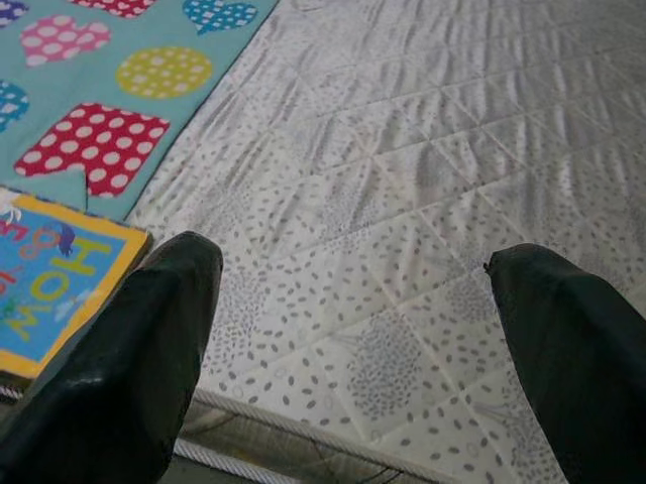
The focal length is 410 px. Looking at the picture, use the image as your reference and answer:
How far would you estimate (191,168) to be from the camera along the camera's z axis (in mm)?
502

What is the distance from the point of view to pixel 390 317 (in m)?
0.418

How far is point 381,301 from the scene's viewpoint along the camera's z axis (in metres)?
0.426

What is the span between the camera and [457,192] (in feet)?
1.729

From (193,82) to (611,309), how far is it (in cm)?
62.6

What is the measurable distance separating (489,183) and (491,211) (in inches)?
1.93

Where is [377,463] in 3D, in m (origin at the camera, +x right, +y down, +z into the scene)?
(0.045, 0.188, 0.345)

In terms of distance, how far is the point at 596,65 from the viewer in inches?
29.95

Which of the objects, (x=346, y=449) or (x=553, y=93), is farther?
(x=553, y=93)

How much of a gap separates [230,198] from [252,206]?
0.094ft

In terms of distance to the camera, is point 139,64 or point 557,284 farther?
point 139,64

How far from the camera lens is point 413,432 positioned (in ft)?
1.178

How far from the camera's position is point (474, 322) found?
42.5 cm

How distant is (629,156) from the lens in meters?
0.616

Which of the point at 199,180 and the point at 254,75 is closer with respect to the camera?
the point at 199,180

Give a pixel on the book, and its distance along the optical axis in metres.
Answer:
(54,282), 0.389 metres

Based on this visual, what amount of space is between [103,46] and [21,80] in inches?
4.85

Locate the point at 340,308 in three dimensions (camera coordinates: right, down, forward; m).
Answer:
(0.018, 0.070, 0.418)
